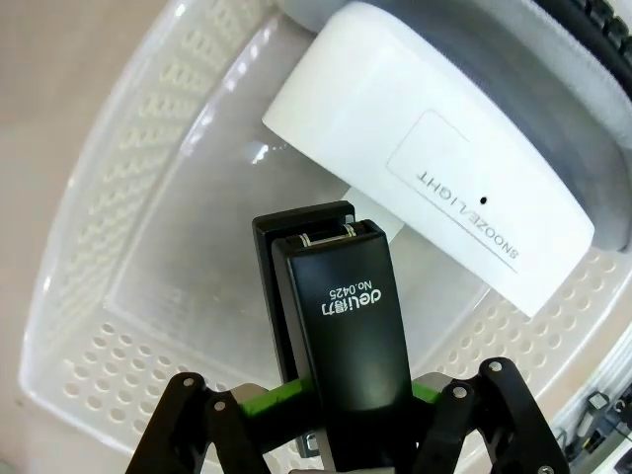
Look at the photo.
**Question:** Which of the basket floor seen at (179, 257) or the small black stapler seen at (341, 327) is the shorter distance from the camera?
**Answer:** The small black stapler.

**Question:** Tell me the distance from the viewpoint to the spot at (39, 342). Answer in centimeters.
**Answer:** Estimated at 10.8 centimeters.

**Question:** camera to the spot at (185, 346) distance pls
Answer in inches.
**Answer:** The depth is 7.5 inches.

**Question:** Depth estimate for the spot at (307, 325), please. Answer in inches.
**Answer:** It's roughly 3.6 inches from the lens.

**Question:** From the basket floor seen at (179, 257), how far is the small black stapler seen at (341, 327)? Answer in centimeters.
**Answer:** Approximately 11.4 centimeters.

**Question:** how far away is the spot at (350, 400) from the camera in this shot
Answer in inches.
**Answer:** Roughly 3.7 inches.

